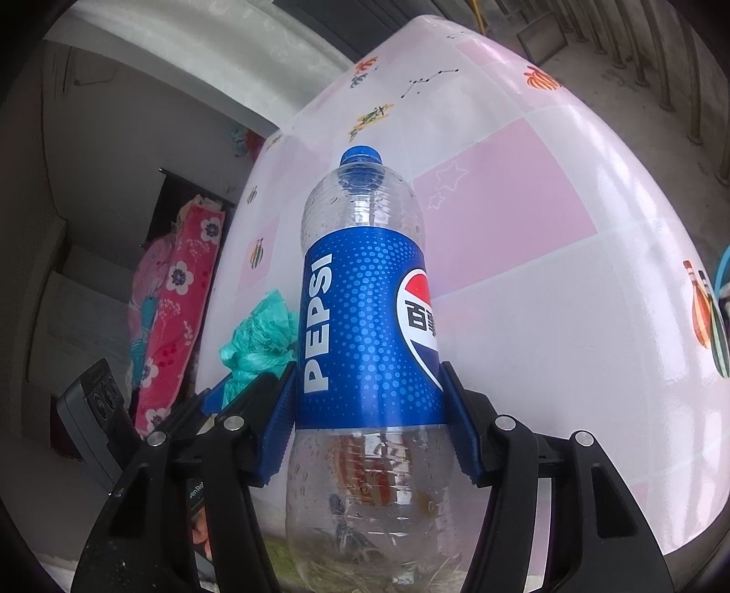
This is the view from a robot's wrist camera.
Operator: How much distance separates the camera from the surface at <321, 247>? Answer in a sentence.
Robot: The camera sees the surface at <321, 247> at a depth of 119 millimeters.
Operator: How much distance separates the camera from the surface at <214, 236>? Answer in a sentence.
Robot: The camera sees the surface at <214, 236> at a depth of 2260 millimeters.
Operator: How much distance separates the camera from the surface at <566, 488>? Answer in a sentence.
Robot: The camera sees the surface at <566, 488> at a depth of 51 millimeters.
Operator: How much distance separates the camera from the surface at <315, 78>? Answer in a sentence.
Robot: The camera sees the surface at <315, 78> at a depth of 659 millimeters.
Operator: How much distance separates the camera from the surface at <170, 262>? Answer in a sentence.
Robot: The camera sees the surface at <170, 262> at a depth of 2031 millimeters.
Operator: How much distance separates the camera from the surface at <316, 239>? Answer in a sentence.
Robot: The camera sees the surface at <316, 239> at a depth of 124 millimeters.
